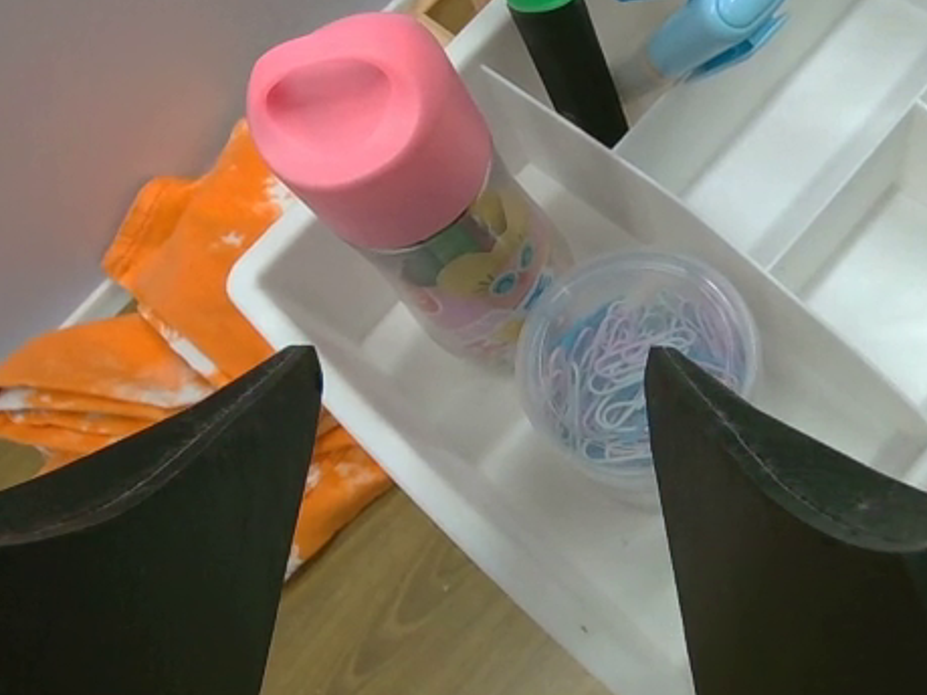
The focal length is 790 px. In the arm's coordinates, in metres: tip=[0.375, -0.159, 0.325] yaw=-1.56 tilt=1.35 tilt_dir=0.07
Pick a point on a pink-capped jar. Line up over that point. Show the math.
Pink-capped jar: pixel (368, 124)
Going straight down, the gripper lands at: (553, 440)
Gap right in the image ~ -0.014 m
Gap up in the image ~ 0.039 m
Image right, in the arm's axes = (cos(yaw), sin(yaw)) = (cos(-1.56), sin(-1.56)) = (0.011, -1.000)
Image up, in the arm's axes = (-sin(yaw), cos(yaw)) = (1.000, 0.011)
Move = gap right * image right + gap up * image up = -0.014 * (0.011, -1.000) + 0.039 * (1.000, 0.011) = (0.039, 0.014) m
Goal = tip + move = (0.375, -0.159) + (0.039, 0.014) = (0.414, -0.145) m
Distance to move = sqrt(0.039**2 + 0.014**2) = 0.041 m
Lined up to begin with (within 0.02 m)? 0.041 >= 0.02, so no
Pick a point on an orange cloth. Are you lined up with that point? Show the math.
Orange cloth: pixel (85, 386)
Going straight down, the gripper lands at: (553, 440)
Gap right in the image ~ -0.316 m
Gap up in the image ~ 0.093 m
Image right, in the arm's axes = (cos(yaw), sin(yaw)) = (cos(-1.56), sin(-1.56)) = (0.011, -1.000)
Image up, in the arm's axes = (-sin(yaw), cos(yaw)) = (1.000, 0.011)
Move = gap right * image right + gap up * image up = -0.316 * (0.011, -1.000) + 0.093 * (1.000, 0.011) = (0.090, 0.317) m
Goal = tip + move = (0.375, -0.159) + (0.090, 0.317) = (0.465, 0.158) m
Distance to move = sqrt(0.090**2 + 0.317**2) = 0.330 m
Lined up (within 0.02 m)? 0.330 >= 0.02, so no
